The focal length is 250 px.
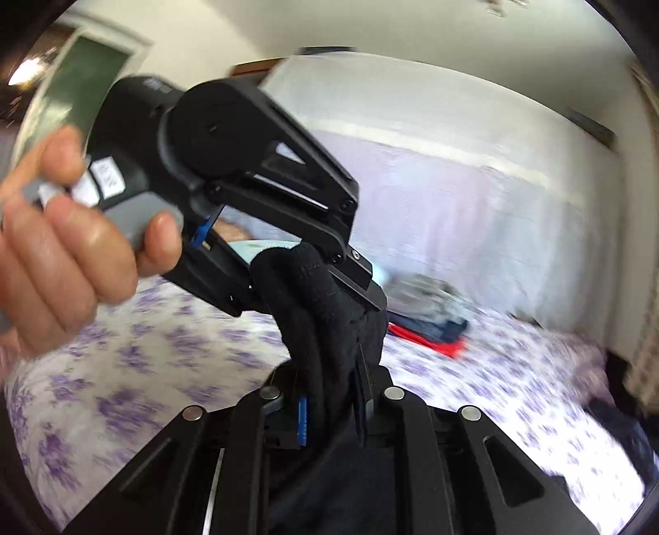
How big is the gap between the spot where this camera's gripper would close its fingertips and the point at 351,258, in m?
0.055

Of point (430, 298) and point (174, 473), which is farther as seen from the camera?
point (430, 298)

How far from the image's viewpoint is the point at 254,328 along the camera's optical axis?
17.59 inches

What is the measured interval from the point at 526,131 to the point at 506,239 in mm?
545

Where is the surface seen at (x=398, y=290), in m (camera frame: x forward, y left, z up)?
(0.764, -0.206, -0.030)

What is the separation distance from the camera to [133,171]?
0.078 metres

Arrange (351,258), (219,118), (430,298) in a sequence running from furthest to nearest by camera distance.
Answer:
(430,298)
(351,258)
(219,118)

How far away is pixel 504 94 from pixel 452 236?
0.800 m

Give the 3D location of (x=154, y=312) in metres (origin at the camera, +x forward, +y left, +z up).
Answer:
(0.352, 0.296, -0.054)

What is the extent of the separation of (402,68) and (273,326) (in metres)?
1.261

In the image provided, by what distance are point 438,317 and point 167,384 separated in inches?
25.14

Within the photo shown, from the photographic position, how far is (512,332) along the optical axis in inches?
27.90

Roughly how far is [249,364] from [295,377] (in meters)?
0.270

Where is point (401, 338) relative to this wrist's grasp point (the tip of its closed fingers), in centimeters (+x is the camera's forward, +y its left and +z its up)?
(53.5, -18.9, -12.0)

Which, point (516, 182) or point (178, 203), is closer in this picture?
point (178, 203)

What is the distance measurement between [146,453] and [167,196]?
9.7 centimetres

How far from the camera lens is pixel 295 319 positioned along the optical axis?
9.5 cm

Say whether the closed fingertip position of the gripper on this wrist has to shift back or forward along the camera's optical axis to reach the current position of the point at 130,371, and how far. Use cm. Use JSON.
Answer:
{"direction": "forward", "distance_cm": 7.6}

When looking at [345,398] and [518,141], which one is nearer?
[345,398]

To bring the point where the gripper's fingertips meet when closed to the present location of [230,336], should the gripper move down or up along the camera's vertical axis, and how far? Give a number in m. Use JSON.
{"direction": "down", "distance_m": 0.054}

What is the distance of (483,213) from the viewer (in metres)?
0.830

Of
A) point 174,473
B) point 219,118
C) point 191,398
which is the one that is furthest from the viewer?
point 191,398

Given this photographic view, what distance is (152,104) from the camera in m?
0.071

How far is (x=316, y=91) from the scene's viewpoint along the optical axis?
1.014 metres

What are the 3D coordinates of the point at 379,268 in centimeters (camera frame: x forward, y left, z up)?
(96.0, -18.5, 4.9)

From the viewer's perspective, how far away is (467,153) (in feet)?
2.739

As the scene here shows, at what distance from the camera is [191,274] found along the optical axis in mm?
111
